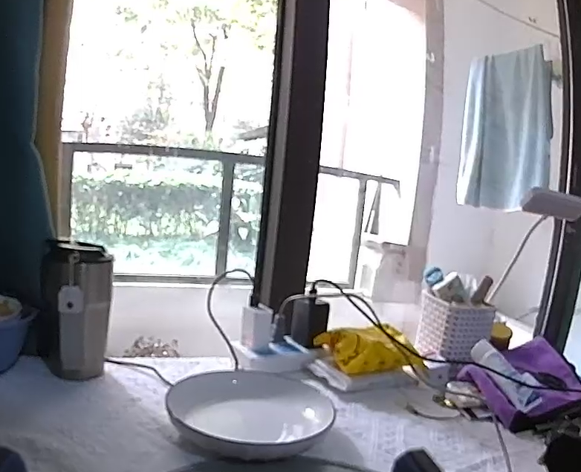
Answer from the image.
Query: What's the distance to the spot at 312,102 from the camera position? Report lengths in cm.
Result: 71.5 cm
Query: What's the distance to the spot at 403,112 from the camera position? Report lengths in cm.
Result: 235.9 cm
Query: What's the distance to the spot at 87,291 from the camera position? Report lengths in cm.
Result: 48.0 cm
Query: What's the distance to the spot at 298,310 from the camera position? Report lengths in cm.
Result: 66.6 cm
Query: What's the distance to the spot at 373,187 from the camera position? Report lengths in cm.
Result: 247.8 cm
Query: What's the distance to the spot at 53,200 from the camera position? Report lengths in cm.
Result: 51.7 cm
